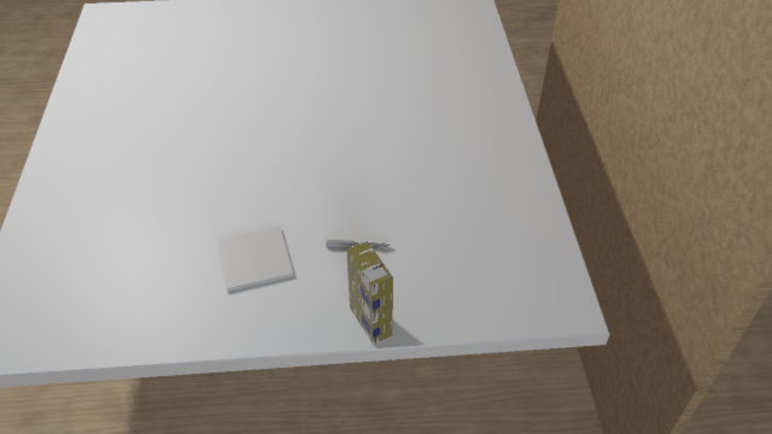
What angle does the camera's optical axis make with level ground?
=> Roughly 47°
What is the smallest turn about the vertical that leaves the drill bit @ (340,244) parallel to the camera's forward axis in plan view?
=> Roughly 88°
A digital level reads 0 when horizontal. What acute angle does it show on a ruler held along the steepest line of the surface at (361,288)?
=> Roughly 90°
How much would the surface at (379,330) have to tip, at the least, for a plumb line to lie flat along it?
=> Roughly 0°
